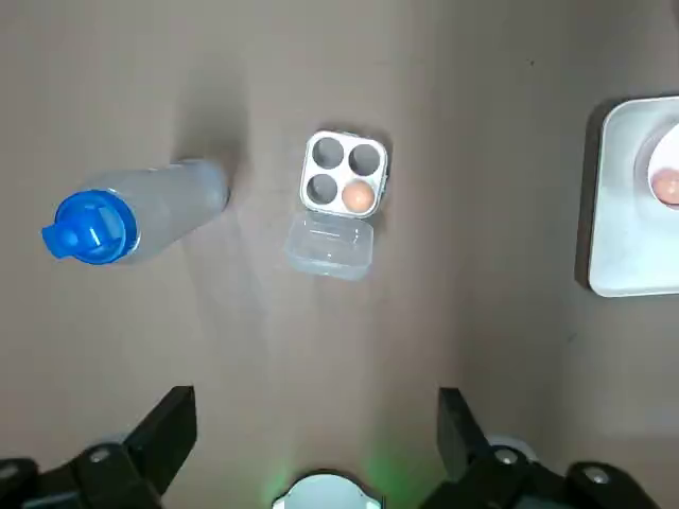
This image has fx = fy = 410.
Input: depth check: the spot at (224, 406) vs the spot at (336, 125), which is farther
Output: The spot at (224, 406).
Input: How far back from the lens is the spot at (35, 51)? No need to be exact.
Output: 53 cm.
Input: The spot at (336, 125) is how far from the spot at (395, 178)? No need to be exact.
Output: 11 cm.
Input: How far back from the lens is the spot at (473, 281)? No need to be exact.
Output: 60 cm.
